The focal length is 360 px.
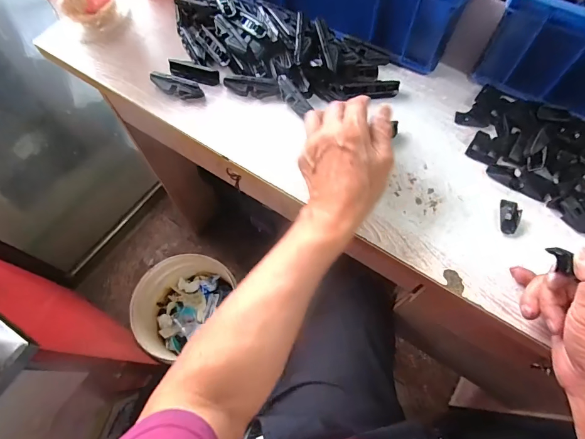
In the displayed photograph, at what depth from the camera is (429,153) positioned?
44.8 cm

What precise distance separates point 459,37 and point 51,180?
3.960ft

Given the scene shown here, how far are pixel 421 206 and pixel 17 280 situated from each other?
0.752m

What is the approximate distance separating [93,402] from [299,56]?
2.428ft

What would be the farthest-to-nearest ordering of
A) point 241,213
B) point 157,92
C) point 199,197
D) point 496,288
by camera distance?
point 241,213 > point 199,197 > point 157,92 > point 496,288

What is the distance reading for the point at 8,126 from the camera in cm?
102.4

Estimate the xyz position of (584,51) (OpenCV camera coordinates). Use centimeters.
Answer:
(31.5, -18.1, 39.1)

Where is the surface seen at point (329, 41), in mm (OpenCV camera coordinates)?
(47, -224, 455)

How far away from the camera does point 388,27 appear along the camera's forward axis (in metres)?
0.468

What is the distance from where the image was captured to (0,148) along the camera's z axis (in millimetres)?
1022

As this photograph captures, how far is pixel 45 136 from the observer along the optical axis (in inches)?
43.84

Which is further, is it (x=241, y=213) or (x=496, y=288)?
(x=241, y=213)

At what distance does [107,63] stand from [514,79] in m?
0.551

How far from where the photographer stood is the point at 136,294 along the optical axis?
2.948ft

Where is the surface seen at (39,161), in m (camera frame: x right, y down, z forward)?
(-0.782, -0.180, 1.121)

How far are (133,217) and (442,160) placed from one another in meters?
1.033

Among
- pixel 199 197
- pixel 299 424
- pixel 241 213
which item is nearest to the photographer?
pixel 299 424

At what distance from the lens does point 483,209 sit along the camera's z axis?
41.3cm

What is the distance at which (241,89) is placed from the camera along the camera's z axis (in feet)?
1.580

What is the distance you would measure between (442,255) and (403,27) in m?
0.290

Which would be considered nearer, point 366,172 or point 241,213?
point 366,172

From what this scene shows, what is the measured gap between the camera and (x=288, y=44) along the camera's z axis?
18.47 inches

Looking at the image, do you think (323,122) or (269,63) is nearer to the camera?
(323,122)
